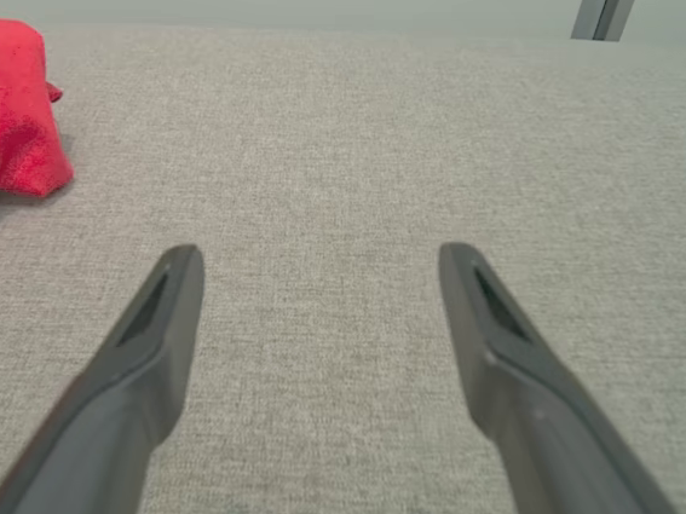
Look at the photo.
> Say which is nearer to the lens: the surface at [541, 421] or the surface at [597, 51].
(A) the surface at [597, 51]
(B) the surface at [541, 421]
B
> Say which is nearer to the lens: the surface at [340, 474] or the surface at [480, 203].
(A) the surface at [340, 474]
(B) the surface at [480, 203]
A
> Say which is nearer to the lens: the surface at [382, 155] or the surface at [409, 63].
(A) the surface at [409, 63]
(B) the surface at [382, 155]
B
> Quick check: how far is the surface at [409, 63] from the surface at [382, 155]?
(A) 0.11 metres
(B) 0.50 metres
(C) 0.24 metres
A
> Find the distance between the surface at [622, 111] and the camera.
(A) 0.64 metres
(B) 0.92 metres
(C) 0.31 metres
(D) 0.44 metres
C
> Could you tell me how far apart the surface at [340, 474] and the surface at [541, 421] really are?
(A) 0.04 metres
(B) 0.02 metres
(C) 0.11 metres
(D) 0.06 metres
C
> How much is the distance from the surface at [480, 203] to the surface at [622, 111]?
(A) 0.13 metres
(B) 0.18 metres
A
